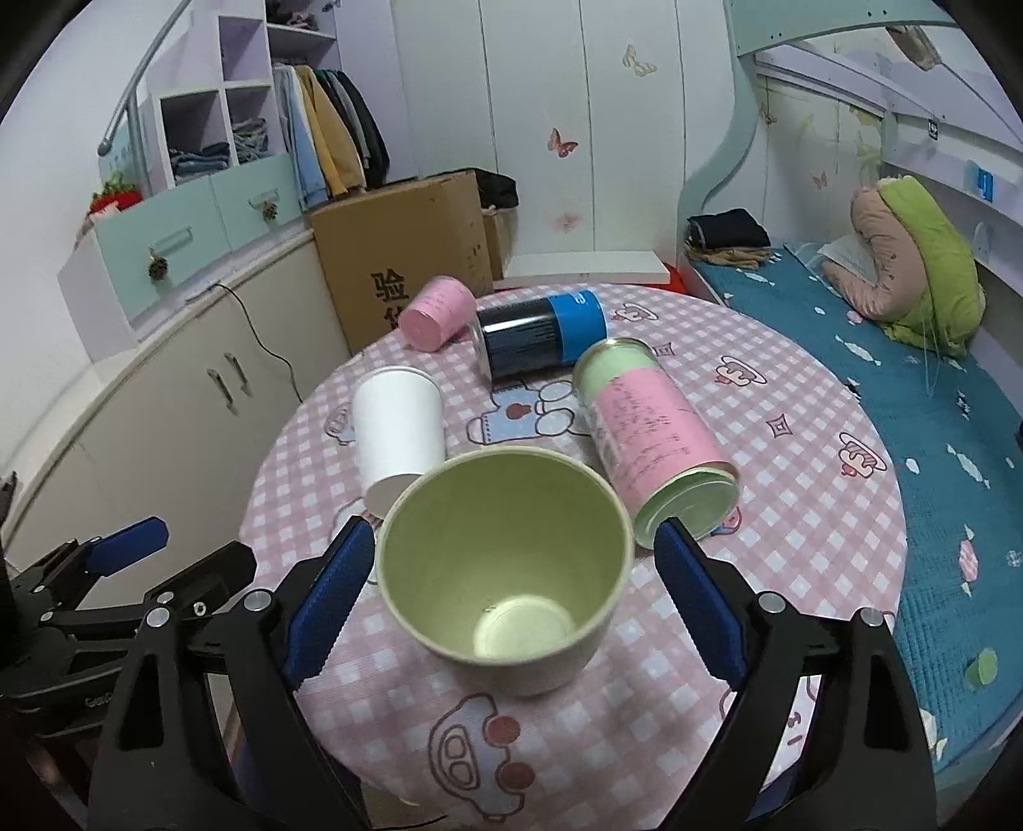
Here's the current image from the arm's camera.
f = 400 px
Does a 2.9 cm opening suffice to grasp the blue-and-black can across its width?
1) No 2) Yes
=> 1)
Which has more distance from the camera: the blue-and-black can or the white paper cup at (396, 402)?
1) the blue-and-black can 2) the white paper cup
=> 1)
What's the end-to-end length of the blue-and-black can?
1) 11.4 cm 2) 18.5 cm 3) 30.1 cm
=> 1)
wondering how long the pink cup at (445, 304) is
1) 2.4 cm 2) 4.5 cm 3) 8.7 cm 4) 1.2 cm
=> 3)
